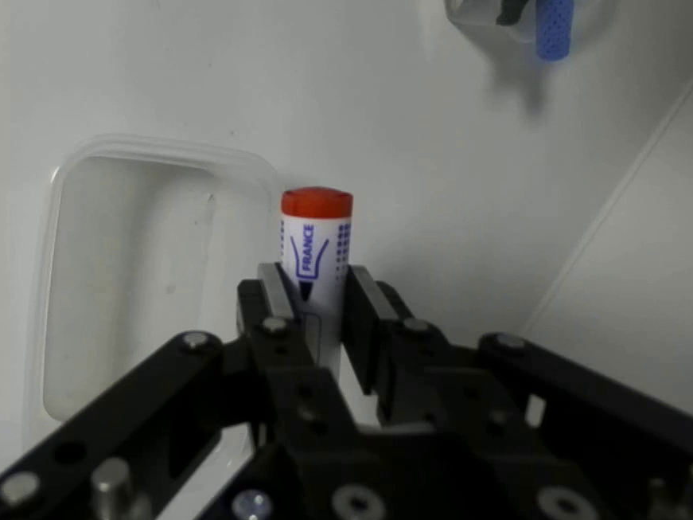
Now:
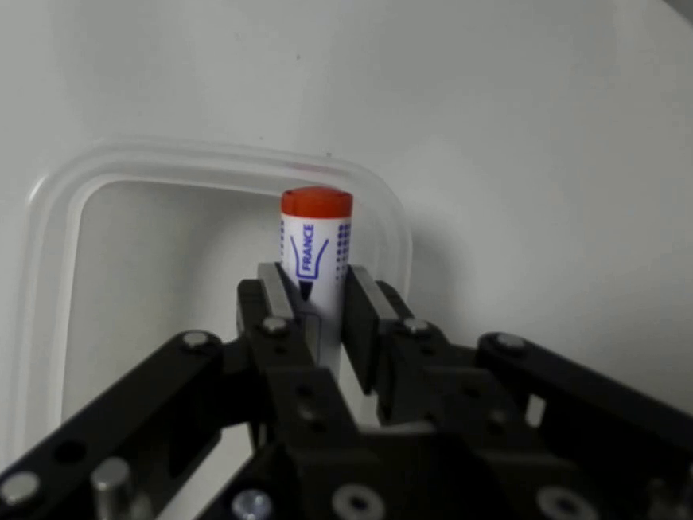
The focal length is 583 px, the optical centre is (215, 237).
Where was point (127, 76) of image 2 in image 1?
[91, 84]
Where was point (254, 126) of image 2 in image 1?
[181, 117]
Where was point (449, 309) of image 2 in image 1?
hidden
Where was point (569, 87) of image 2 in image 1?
[392, 84]
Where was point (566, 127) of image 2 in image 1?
[390, 111]
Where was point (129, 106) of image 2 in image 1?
[93, 105]
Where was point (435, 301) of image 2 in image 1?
hidden
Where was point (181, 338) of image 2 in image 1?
on the gripper
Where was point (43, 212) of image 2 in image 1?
[34, 183]
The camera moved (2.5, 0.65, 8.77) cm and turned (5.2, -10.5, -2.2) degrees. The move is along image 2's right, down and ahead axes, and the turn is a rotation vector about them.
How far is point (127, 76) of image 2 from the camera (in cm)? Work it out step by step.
Same point in image 1: (91, 84)
Lens distortion: small
Corrected for the turn = (91, 84) rotated by (-5.2, 10.5, 2.2) degrees = (206, 140)
Disparity in x = 206 - 127 = 79 px
Pixels from centre = 206 - 215 = -9 px
Depth = (focal length * move right - pixels from centre * move ahead) / disparity = (583 * 2.5 - (-9) * 8.77) / 79 = (1457.5 - (-78.93)) / 79 = 1536.43 / 79 = 19.4 cm
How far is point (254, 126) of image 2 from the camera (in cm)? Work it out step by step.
Same point in image 1: (181, 117)
Lens distortion: small
Corrected for the turn = (181, 117) rotated by (-5.2, 10.5, 2.2) degrees = (292, 172)
Disparity in y = 172 - 126 = 46 px
Pixels from centre = 172 - 237 = -65 px
Depth = (focal length * move down - pixels from centre * move ahead) / disparity = (583 * 0.65 - (-65) * 8.77) / 46 = (378.95 - (-570.05)) / 46 = 949 / 46 = 20.6 cm
